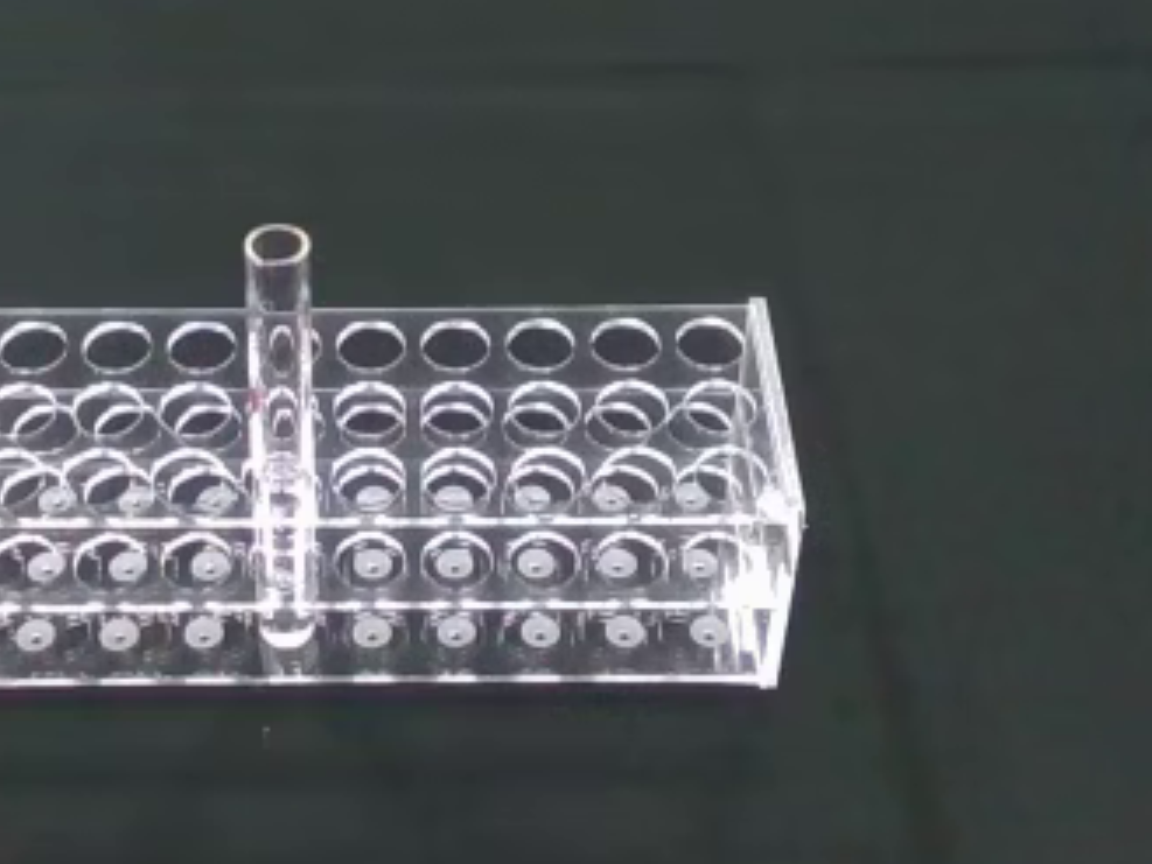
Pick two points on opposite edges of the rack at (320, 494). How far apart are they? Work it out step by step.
True size ≈ 10.5 cm
Opposite edges: (319, 312), (321, 683)
Apparent size = √((321 − 319)² + (683 − 312)²) = 371 px
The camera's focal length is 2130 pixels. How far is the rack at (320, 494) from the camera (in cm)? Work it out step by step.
Depth = focal length × true size / apparent size = 2130 × 10.5 / 371 = 60.3 cm
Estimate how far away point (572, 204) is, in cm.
75.3
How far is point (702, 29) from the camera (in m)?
0.831
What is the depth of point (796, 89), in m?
0.802
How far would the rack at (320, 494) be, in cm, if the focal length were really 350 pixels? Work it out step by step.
Depth = focal length × true size / apparent size = 350 × 10.5 / 371 = 9.9 cm
